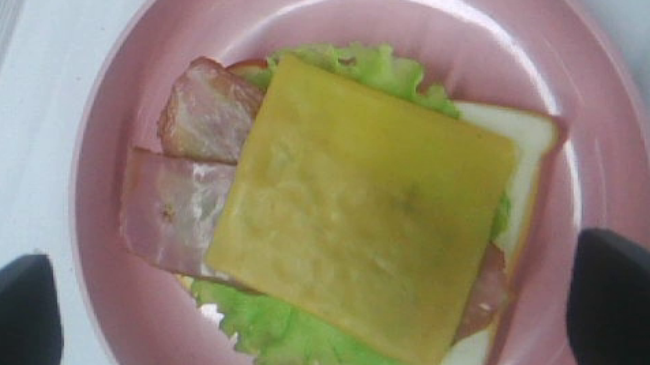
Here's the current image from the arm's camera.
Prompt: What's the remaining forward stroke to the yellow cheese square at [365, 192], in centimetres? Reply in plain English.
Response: In the gripper's forward direction, the gap from the tips to the yellow cheese square at [365, 192] measures 9.5 cm.

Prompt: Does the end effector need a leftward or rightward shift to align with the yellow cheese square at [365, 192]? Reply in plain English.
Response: The side of the gripper that the yellow cheese square at [365, 192] is on is the right.

